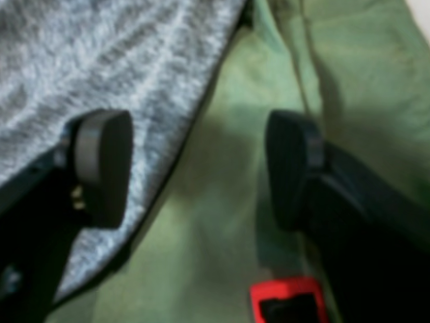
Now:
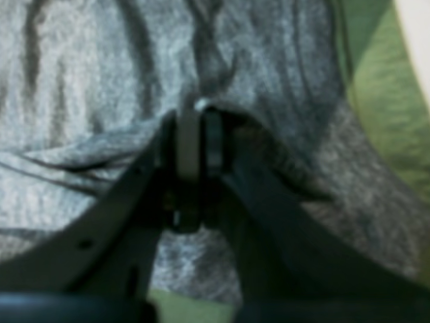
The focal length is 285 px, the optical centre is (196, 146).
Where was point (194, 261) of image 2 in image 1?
out of view
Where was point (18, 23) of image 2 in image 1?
out of view
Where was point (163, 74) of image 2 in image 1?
out of view
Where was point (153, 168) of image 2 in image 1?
on the gripper
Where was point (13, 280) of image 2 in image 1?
on the gripper
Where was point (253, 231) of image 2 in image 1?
on the gripper
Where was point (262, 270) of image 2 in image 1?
on the gripper
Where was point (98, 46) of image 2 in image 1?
out of view
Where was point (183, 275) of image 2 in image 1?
out of view
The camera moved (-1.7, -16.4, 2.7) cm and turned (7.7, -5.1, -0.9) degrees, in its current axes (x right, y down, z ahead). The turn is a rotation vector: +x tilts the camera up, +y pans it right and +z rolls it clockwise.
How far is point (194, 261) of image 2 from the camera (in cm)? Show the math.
In image 1: out of view, so can't triangulate
Depth ≈ 11.7 cm
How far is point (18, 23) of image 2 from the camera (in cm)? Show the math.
In image 1: out of view, so can't triangulate
Depth ≈ 19.3 cm
